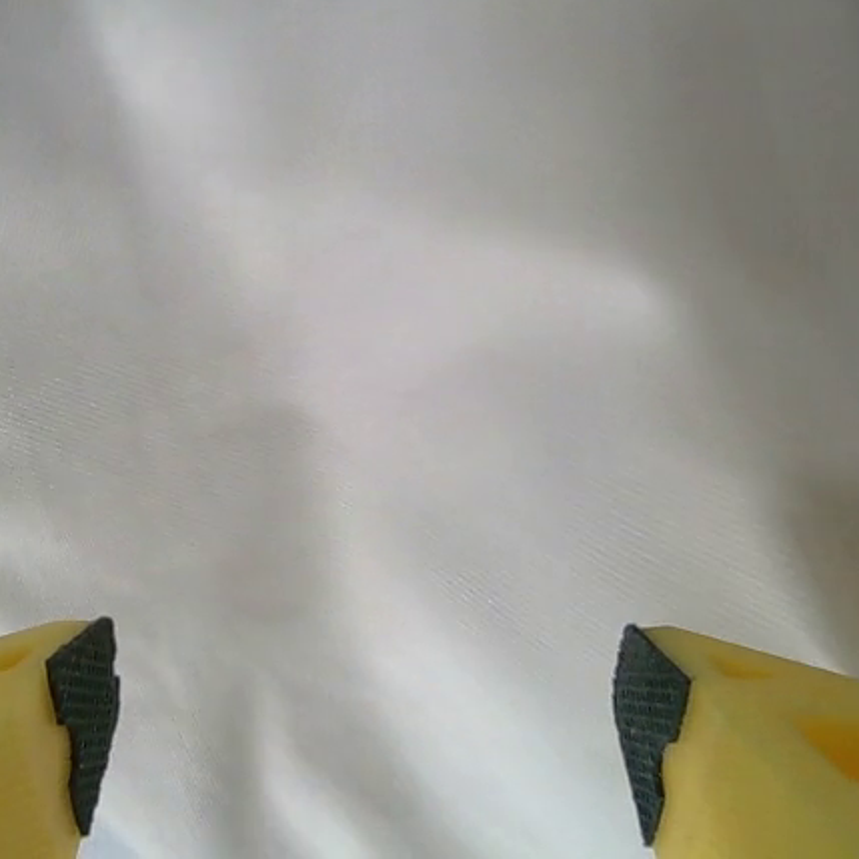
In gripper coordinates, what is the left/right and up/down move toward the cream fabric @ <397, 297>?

Right by 0.006 m, up by 0.020 m

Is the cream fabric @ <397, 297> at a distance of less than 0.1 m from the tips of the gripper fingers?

Yes

